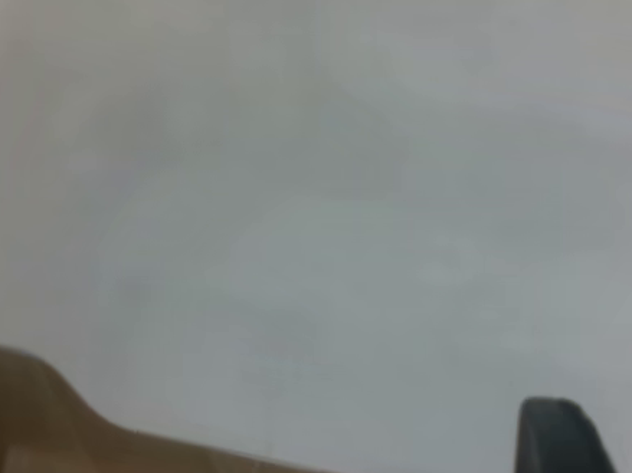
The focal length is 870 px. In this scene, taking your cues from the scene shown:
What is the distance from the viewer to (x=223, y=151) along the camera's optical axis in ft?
1.461

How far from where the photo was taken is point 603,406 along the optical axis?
1.314ft

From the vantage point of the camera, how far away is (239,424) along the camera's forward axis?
40.3cm

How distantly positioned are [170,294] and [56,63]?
0.466 ft

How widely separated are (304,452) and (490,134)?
183mm

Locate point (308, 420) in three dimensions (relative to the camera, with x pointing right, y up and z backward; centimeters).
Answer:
(-0.3, -8.5, -40.2)

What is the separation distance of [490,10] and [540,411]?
380 mm

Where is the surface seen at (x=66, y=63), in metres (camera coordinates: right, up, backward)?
(-0.131, 0.091, -0.463)

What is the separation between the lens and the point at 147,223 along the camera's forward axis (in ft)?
1.425

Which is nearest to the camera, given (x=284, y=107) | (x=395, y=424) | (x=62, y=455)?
(x=395, y=424)

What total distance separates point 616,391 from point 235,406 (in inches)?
6.89

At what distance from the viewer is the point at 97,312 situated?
42.1cm

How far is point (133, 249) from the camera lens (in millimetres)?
430

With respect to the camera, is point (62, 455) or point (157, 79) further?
point (62, 455)

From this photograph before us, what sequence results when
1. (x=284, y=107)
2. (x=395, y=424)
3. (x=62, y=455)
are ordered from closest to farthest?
(x=395, y=424) → (x=284, y=107) → (x=62, y=455)

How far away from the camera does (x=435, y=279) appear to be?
1.381ft

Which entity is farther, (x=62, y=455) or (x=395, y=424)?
(x=62, y=455)

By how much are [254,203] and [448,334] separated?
0.115 metres

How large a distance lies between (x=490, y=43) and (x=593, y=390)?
0.605 feet

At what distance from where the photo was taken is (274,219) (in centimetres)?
43.3

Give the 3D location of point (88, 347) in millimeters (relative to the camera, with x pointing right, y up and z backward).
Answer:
(-108, -53, -416)

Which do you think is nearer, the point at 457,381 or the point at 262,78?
the point at 457,381

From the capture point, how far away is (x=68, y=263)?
0.429 m
